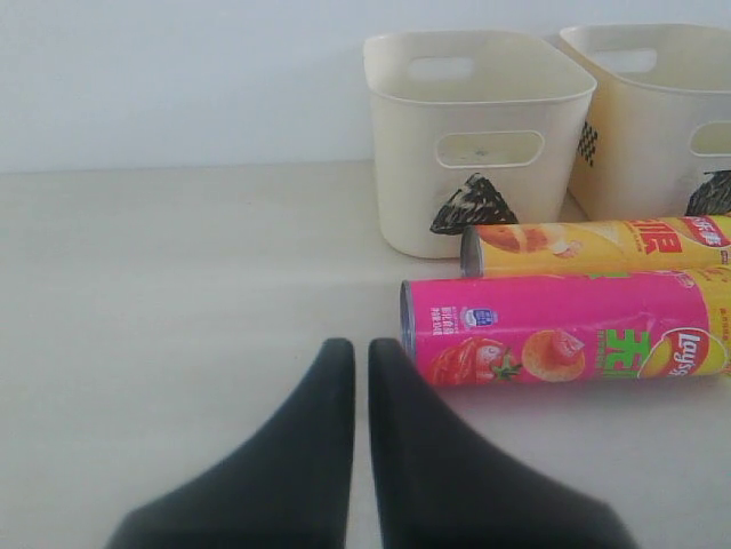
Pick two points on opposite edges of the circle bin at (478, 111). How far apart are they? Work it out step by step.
Physical span ≈ 16.1 cm
Opposite edges: (375, 150), (581, 130)
Apparent span = √((581 − 375)² + (150 − 130)²) = 207 px
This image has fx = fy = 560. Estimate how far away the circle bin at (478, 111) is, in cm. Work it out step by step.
Depth = focal length × physical span ÷ apparent span = 560 × 16.1 ÷ 207 = 43.6 cm
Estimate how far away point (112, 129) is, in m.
0.678
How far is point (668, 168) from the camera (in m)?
0.436
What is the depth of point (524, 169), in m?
0.442
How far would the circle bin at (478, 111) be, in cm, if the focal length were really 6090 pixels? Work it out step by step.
Depth = focal length × physical span ÷ apparent span = 6090 × 16.1 ÷ 207 = 473.7 cm
